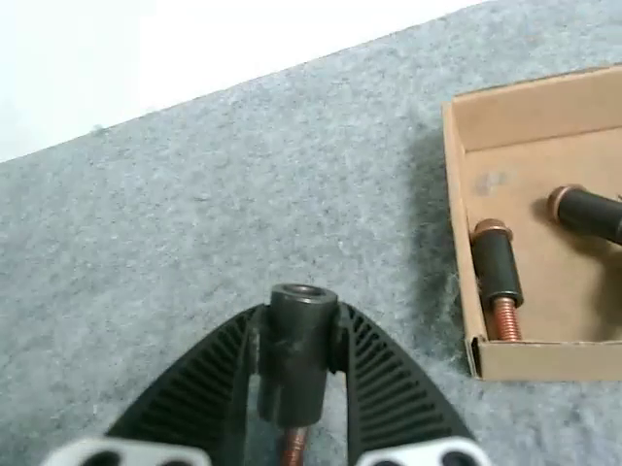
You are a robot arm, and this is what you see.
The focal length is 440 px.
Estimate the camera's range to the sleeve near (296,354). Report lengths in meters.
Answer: 0.113
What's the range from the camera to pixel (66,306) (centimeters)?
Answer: 29.4
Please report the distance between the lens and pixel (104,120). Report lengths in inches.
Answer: 18.0
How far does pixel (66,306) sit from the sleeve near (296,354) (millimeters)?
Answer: 245
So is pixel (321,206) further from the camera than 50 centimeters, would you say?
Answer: No
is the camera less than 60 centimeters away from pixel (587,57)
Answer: Yes
